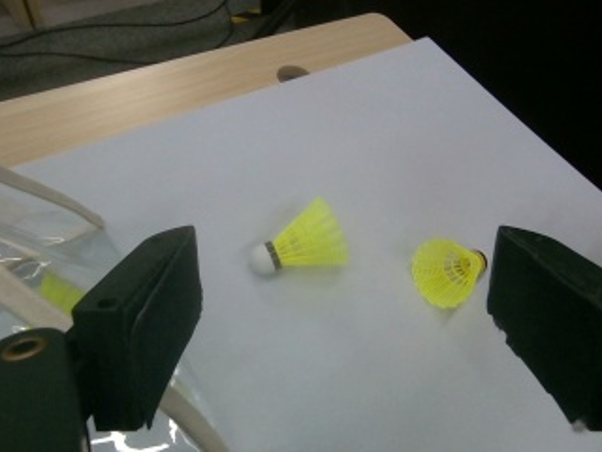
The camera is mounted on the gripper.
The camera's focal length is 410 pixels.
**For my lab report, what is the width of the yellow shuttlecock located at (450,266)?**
about 5.8 centimetres

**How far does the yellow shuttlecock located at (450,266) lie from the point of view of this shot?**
about 39.0 centimetres

